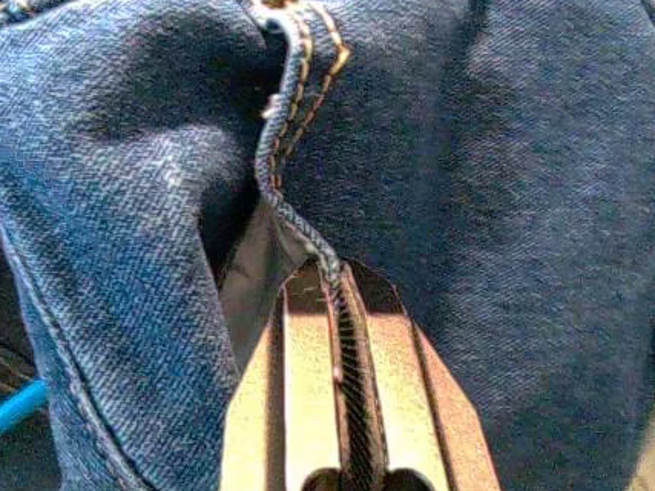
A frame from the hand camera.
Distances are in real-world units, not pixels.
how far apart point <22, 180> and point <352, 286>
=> 5.1 cm
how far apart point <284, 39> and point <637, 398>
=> 12.2 cm
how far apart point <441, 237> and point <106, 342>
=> 7.2 cm
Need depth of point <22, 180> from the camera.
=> 8.8 cm
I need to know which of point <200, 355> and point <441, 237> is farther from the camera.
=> Point <441, 237>
